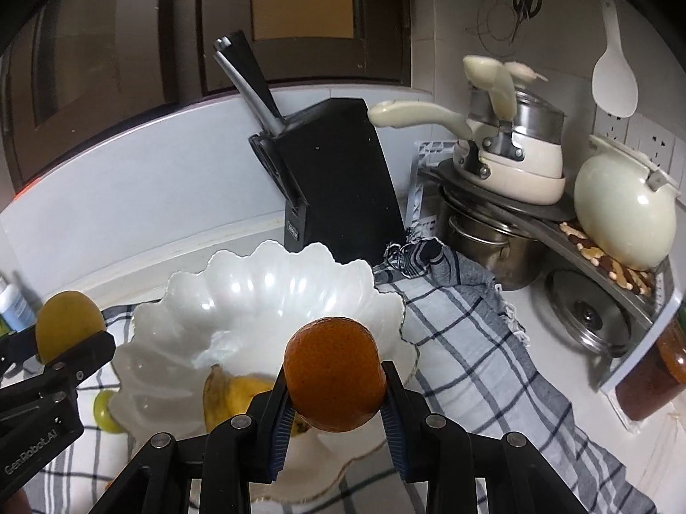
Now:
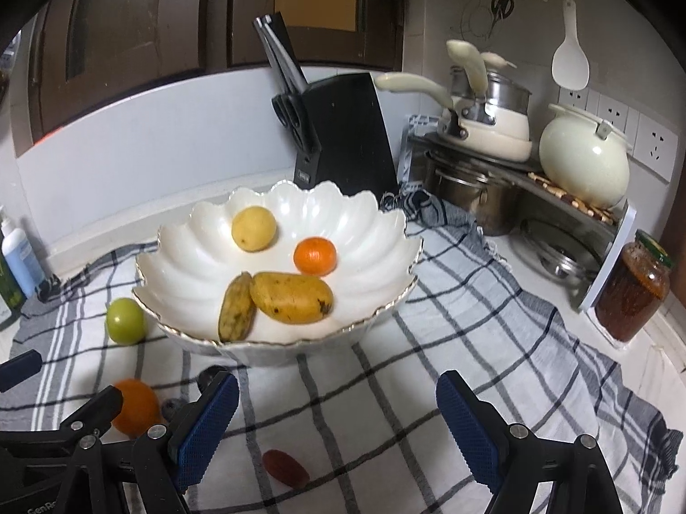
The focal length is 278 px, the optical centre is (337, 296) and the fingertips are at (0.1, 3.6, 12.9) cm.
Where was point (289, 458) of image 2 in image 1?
out of view
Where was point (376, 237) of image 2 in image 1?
[370, 324]
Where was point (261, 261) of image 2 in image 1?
[246, 343]
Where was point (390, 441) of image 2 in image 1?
out of view
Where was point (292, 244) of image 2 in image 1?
[279, 325]
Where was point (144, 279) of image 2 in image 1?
[120, 382]
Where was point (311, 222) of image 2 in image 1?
[298, 298]
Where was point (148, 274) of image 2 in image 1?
[124, 374]
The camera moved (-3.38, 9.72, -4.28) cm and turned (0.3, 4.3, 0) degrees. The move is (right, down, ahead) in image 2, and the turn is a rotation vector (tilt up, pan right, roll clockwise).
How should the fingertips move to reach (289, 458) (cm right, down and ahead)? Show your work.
Match in image 1: out of view, so can't triangulate
Estimated depth ≈ 15.7 cm
Right of the camera ≈ -3.1 cm
Down from the camera ≈ 10.6 cm
From the fingertips = (right, down, depth) - fingertips = (-3.1, 10.6, 15.7) - (0.1, 3.6, 12.9) = (-3.2, 7.0, 2.8) cm
Would the fingertips close on that exact spot? no
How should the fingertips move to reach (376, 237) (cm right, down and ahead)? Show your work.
Match in image 1: (370, 324)
Lens distortion: small
Without the rotation = (370, 324) rotated by (-0.3, -4.3, 0) degrees = (349, 325)
Disparity in y = 325 - 237 = 88 px
Pixels from centre = 325 - 296 = 29 px
Depth = (focal length × move down - pixels from centre × move ahead) / disparity = (278 × 9.72 - 29 × (-4.28)) / 88 = (2702.16 - (-124.12)) / 88 = 2826.28 / 88 = 32.1 cm
Right of the camera ≈ 4.7 cm
Down from the camera ≈ -7.0 cm
From the fingertips = (right, down, depth) - fingertips = (4.7, -7.0, 32.1) - (0.1, 3.6, 12.9) = (4.6, -10.6, 19.2) cm
Would the fingertips close on that exact spot? no
